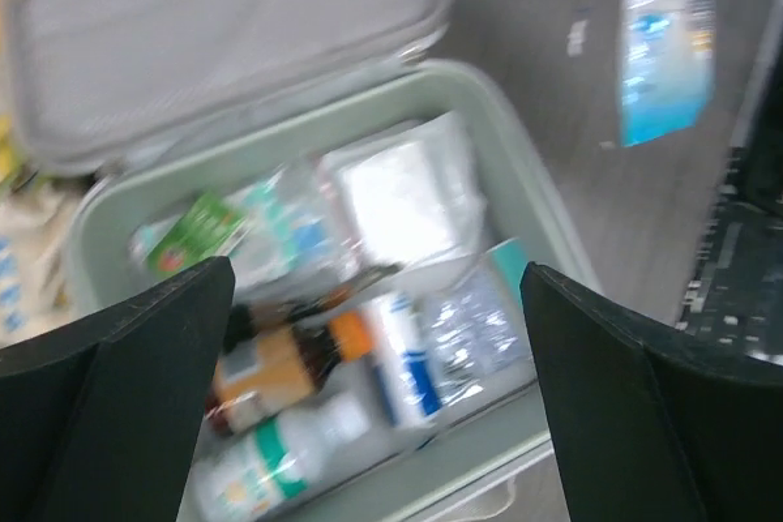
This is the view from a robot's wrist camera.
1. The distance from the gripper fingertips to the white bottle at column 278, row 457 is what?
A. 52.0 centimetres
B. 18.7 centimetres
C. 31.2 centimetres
B.
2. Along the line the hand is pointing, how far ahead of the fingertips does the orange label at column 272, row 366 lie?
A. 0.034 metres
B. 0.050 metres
A.
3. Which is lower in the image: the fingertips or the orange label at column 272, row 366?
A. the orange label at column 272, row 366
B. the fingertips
A.
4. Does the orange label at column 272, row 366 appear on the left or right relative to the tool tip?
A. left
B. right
A.
